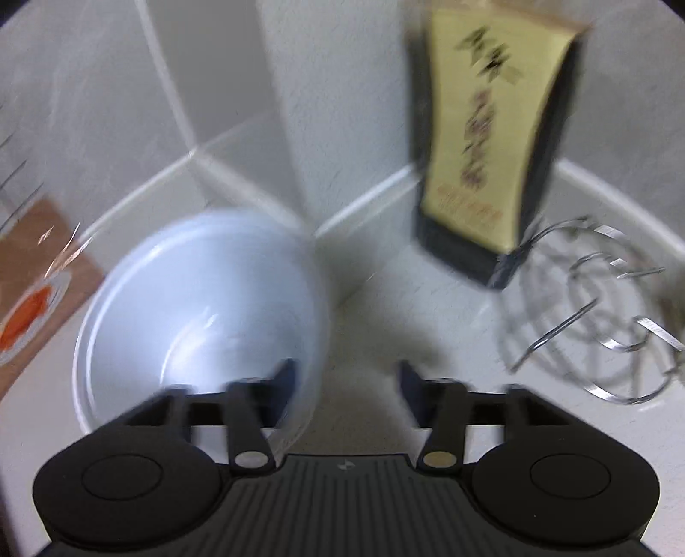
Question: If I'm looking through this camera, how far away is the yellow label near (483, 142)? Use m.
Answer: Around 0.150 metres.

Question: Point (515, 130): more than 0.064 metres from the lens or not? Answer yes or no.
Answer: yes

Question: What's the depth of point (558, 384) in this frame? Use m.
Answer: Roughly 0.168 metres.

Question: Figure out whether point (583, 413) or point (571, 140) is nearer the camera.
Answer: Point (583, 413), I think.

